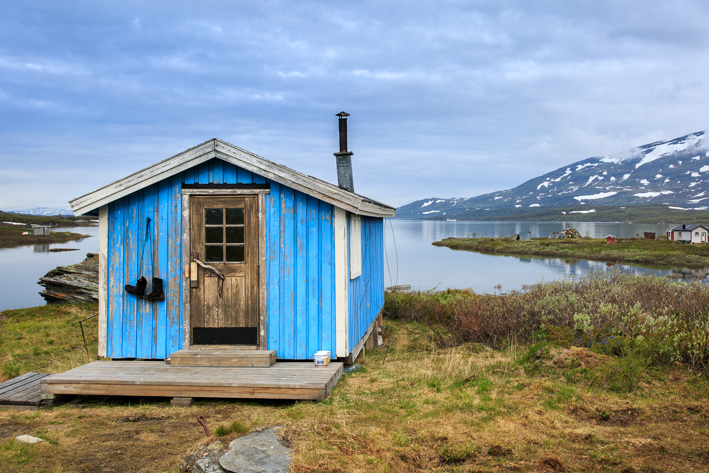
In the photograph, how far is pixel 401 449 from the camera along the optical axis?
518 cm

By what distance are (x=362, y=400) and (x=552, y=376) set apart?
2.76m

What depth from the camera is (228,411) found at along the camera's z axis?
6.64 meters

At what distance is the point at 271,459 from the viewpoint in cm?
470

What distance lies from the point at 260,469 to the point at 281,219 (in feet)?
13.4

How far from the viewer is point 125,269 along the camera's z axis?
825 centimetres

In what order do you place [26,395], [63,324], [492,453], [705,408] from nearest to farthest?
[492,453] → [705,408] → [26,395] → [63,324]

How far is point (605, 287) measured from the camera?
11.1 meters

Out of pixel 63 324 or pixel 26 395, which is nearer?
pixel 26 395

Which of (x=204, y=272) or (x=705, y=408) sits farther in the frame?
(x=204, y=272)

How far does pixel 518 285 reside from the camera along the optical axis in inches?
1107

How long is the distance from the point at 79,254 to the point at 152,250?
145 feet

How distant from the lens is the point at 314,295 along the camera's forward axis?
793 centimetres

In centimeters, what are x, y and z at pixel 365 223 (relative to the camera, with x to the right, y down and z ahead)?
(21, -25, 976)

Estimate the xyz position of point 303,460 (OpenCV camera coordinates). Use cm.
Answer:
(-43, 192, 470)

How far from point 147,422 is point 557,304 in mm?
7424

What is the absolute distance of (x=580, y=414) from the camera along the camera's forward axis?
604 centimetres

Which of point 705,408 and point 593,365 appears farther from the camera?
point 593,365

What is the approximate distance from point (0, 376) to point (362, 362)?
5.41 m

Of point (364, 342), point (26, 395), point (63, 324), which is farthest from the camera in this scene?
point (63, 324)

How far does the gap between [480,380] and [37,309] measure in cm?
1400

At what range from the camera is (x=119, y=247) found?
8264mm

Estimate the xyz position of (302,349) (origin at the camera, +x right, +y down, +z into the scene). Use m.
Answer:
(-0.75, 1.66, 7.96)
